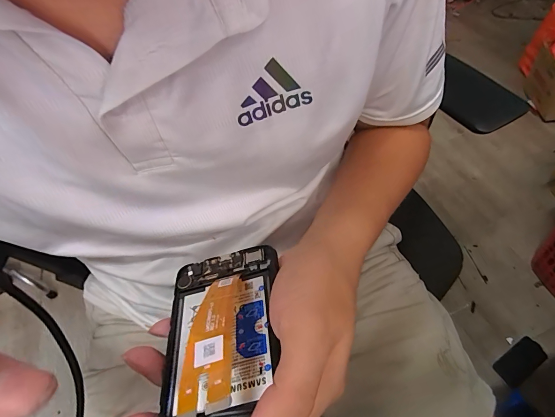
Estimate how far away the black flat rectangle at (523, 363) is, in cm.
80.5
